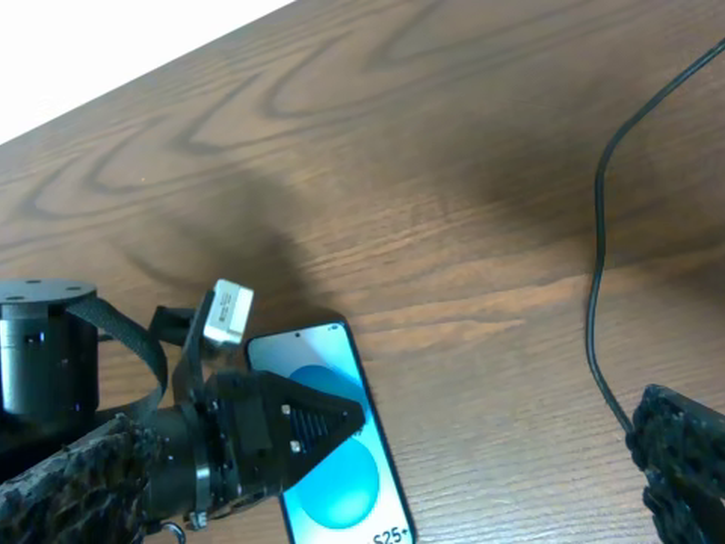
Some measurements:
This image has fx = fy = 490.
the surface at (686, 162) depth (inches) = 12.4
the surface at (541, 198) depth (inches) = 13.4
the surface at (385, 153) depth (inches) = 15.4
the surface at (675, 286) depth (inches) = 11.8
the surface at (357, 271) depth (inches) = 14.7
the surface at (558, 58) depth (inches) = 14.3
